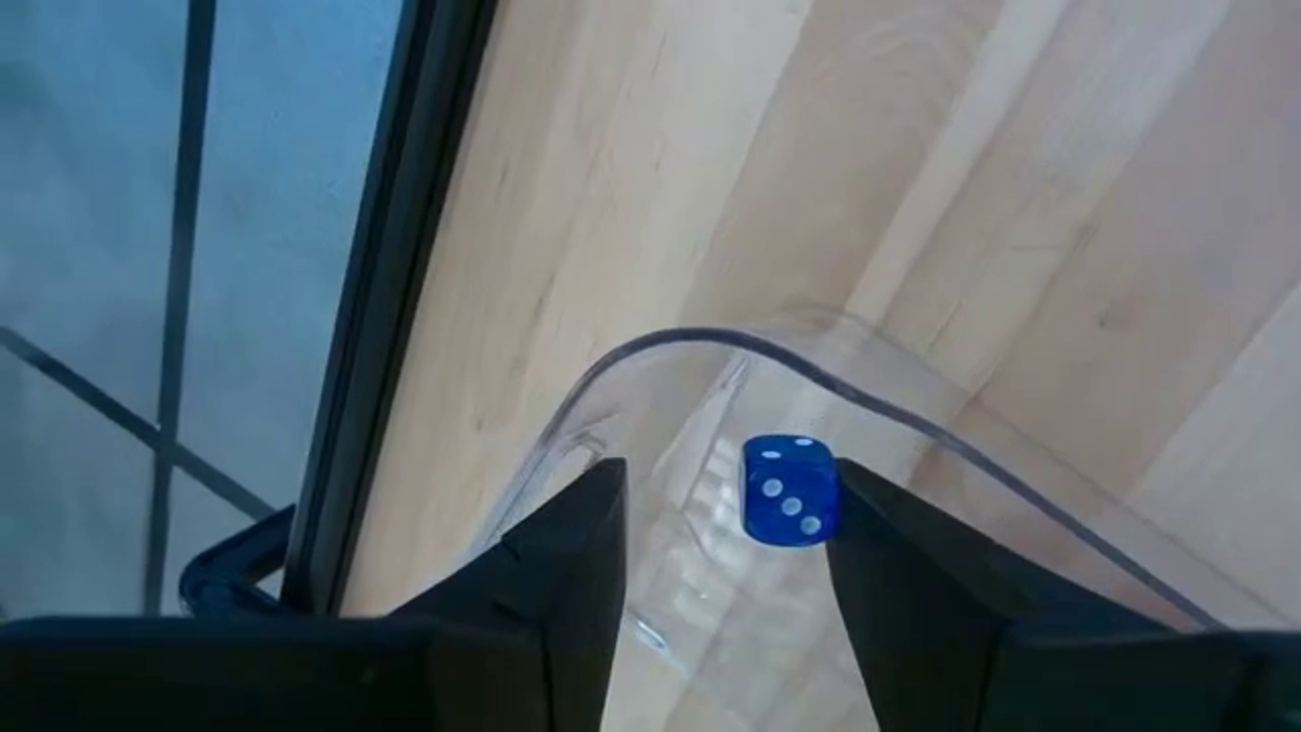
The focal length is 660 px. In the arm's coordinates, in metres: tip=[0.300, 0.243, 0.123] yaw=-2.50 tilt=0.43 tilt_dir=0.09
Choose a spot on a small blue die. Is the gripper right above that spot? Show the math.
Small blue die: at (789, 491)
Where the gripper would land: (814, 390)
Error right in the image ≈ 0.013 m (as if seen from straight overhead; perspective puts the point's pixel left of the landing spot)
Error up in the image ≈ 0.002 m
Image right, in the arm's axes = (cos(yaw), sin(yaw)) = (cos(-2.50), sin(-2.50)) = (-0.801, -0.598)
Image up, in the arm's axes = (-sin(yaw), cos(yaw)) = (0.598, -0.801)
Move = error right * image right + error up * image up = 0.013 * (-0.801, -0.598) + 0.002 * (0.598, -0.801) = (-0.009, -0.009) m
Target = tip + move = (0.300, 0.243) + (-0.009, -0.009) = (0.291, 0.234) m
Distance to move = sqrt((-0.009)^2 + (-0.009)^2) = 0.013 m
Lined up (within 0.02 m)? 0.013 < 0.02, so yes
